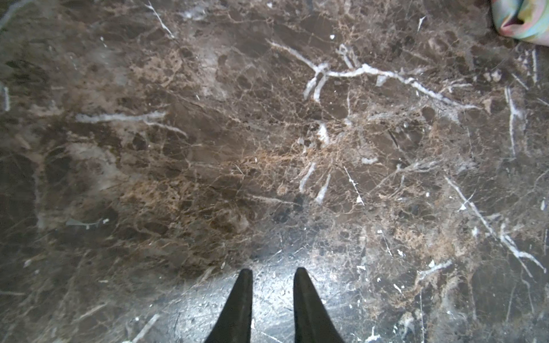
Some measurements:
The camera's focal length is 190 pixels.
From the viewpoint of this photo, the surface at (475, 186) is 19 cm away.
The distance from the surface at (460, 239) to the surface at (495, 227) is 5 cm.
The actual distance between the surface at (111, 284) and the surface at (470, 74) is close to 35 cm.
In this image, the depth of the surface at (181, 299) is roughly 12 cm.
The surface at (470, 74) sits 20 cm from the camera.
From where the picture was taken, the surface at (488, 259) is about 19 cm away.
